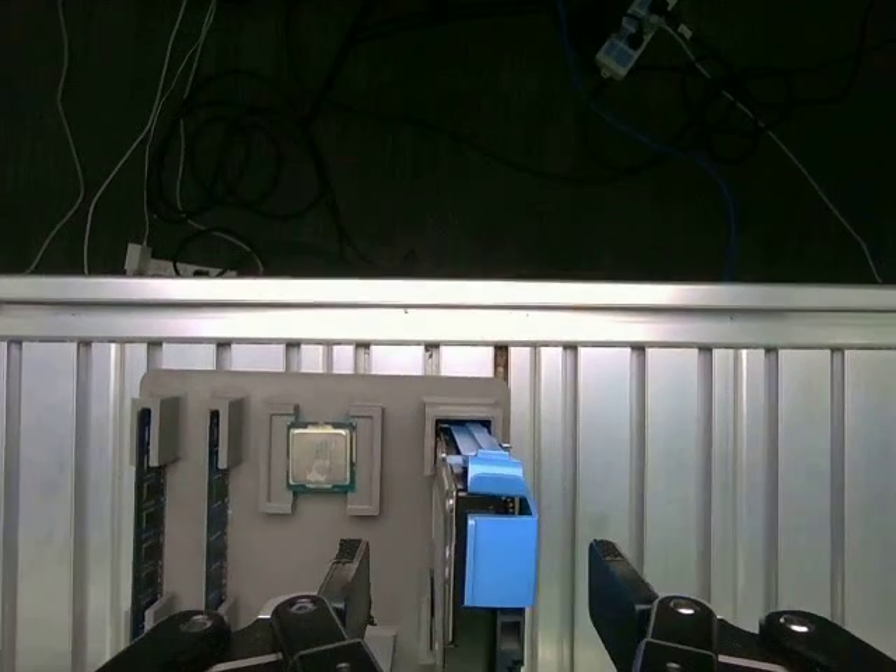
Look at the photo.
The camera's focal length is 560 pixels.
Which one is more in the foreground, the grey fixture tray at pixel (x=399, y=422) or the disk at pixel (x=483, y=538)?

disk

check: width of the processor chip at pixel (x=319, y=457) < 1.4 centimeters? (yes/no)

no

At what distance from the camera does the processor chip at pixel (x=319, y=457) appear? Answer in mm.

295

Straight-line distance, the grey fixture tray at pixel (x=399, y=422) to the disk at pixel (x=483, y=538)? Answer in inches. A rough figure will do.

6

